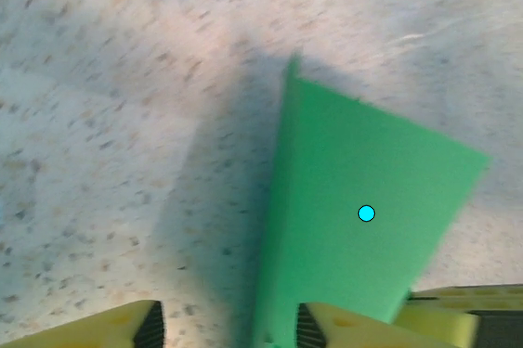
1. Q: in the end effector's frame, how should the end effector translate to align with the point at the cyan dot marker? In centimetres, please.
Right 4.6 cm, up 0.8 cm.
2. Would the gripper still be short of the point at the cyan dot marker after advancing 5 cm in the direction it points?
Nope.
